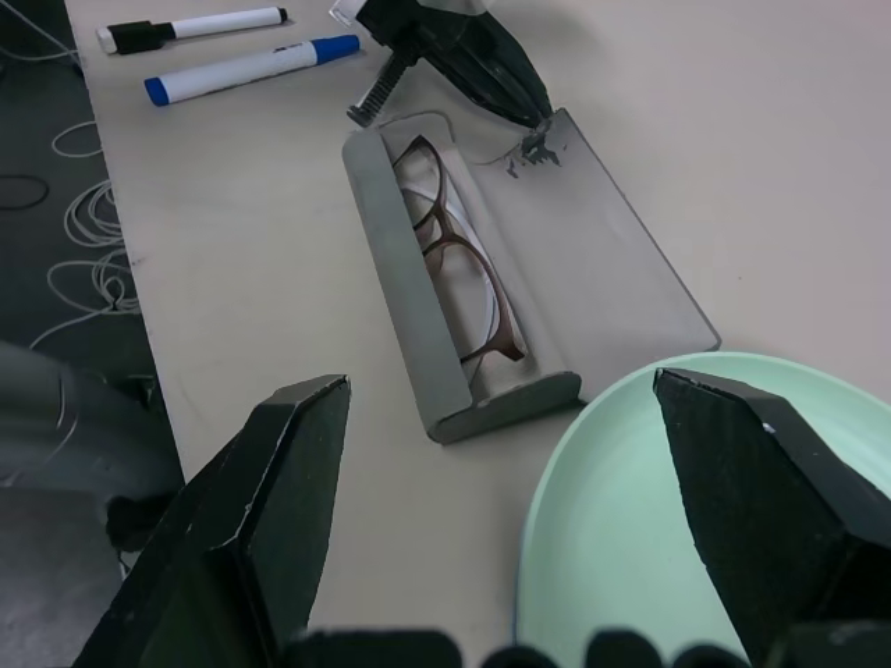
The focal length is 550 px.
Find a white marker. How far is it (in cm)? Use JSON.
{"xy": [141, 35], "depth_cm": 33.2}
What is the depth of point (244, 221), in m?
0.270
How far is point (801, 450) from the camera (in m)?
0.069
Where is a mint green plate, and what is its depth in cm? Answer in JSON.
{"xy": [610, 560], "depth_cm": 18.7}
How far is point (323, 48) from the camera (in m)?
0.345
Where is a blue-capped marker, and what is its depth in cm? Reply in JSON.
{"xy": [184, 84], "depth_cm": 30.9}
